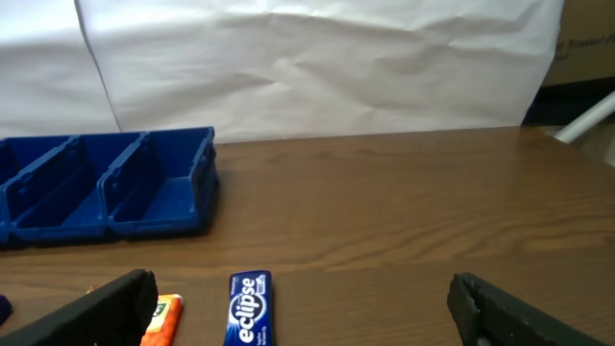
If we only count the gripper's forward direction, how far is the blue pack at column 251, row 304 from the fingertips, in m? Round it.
approx. 0.11 m
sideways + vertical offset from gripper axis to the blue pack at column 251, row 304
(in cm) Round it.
5 cm to the left / 15 cm down
